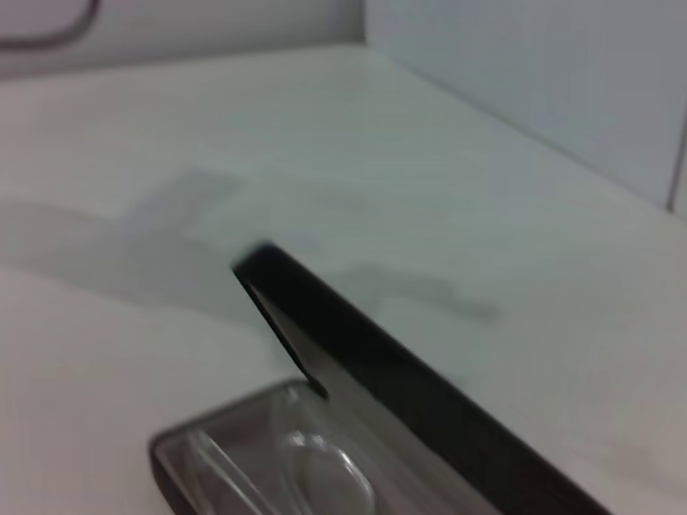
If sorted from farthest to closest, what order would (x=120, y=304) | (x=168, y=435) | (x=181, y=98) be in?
1. (x=181, y=98)
2. (x=120, y=304)
3. (x=168, y=435)

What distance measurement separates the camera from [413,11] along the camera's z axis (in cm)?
64.4

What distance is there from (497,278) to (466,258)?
2.4cm

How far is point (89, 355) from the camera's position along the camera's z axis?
13.70 inches

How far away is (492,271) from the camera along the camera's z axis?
407mm

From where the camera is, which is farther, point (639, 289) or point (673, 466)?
point (639, 289)

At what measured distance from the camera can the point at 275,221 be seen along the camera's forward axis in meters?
0.45

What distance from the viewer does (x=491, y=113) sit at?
1.931ft

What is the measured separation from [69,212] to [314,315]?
0.27 m

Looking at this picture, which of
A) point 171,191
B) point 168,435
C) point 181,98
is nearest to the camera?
point 168,435

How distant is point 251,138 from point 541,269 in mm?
233

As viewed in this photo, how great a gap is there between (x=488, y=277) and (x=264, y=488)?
17.7 cm

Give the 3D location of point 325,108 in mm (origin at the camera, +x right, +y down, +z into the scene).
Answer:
(-13, -112, 595)

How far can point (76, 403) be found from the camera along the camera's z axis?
1.061 ft

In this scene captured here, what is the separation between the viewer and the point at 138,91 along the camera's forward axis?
2.043 ft

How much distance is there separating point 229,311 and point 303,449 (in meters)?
0.10

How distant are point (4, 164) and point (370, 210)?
0.24 metres

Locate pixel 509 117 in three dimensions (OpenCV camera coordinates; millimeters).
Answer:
(121, -102, 571)

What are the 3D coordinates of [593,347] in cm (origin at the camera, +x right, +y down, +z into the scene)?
(11.4, 4.1, 35.6)

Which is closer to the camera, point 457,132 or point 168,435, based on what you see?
point 168,435

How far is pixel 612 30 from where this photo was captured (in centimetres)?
47.2

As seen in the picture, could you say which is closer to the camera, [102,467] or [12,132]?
[102,467]

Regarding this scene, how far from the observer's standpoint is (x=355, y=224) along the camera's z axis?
17.56 inches
